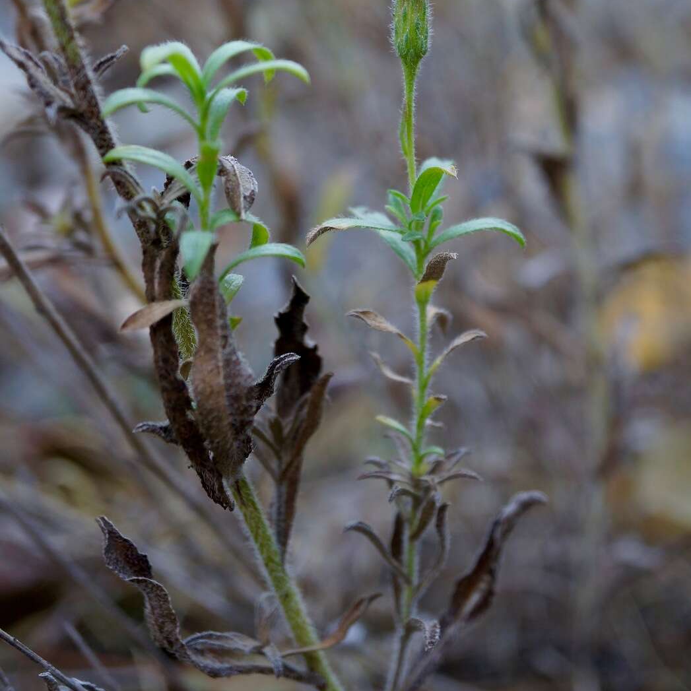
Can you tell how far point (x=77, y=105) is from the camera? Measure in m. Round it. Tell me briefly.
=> Approximately 0.23 m.
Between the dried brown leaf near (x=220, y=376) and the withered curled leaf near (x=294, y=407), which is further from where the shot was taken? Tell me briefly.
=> The withered curled leaf is further away.
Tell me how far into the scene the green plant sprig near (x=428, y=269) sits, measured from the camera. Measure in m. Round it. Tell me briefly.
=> Somewhere near 0.22 m.
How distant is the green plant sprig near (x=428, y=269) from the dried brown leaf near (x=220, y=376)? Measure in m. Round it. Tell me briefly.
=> roughly 0.03 m
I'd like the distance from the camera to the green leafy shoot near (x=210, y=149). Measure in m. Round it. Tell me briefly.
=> The depth is 0.20 m.
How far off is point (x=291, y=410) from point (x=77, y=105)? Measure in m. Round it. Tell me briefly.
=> Around 0.06 m, point to point.
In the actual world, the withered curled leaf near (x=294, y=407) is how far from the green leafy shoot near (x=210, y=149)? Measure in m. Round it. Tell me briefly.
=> That's roughly 0.06 m.
